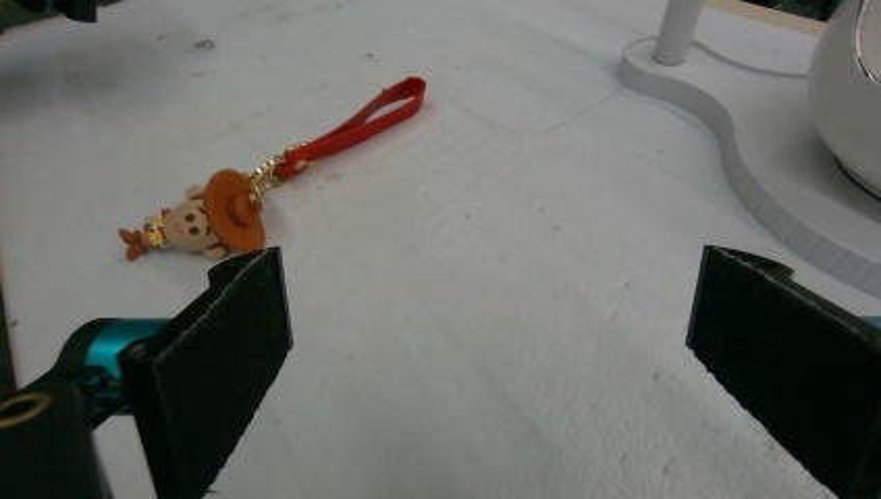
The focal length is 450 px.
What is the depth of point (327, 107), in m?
0.305
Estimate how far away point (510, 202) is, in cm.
23.2
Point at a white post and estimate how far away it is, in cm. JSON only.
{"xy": [678, 23], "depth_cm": 27.4}
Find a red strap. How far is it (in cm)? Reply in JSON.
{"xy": [358, 129], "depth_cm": 26.7}
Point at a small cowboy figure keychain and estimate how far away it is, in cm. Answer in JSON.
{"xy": [212, 225], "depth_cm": 19.9}
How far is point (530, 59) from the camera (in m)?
0.331
